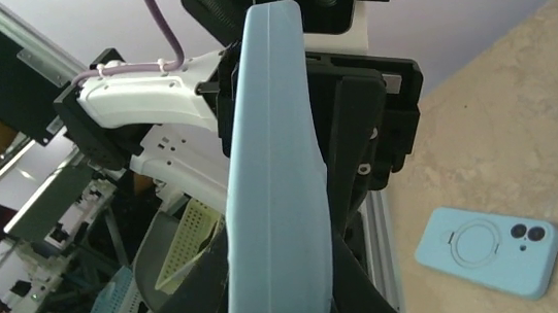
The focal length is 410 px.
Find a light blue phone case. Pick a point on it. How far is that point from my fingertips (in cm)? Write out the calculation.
Where the fingertips would meet: at (279, 239), depth ~ 9.6 cm
Light blue phone case: at (499, 252), depth ~ 40.2 cm
Ahead = object depth - fingertip depth = 40.2 - 9.6 = 30.6 cm
Right of the fingertips ~ 22.4 cm
Down from the fingertips ~ 12.2 cm
Straight-line distance = sqrt(ahead**2 + right**2 + down**2) = sqrt(30.6**2 + 22.4**2 + 12.2**2) = 39.8 cm
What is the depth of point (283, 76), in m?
0.08
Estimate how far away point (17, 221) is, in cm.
82.2
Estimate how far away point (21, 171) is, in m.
3.78
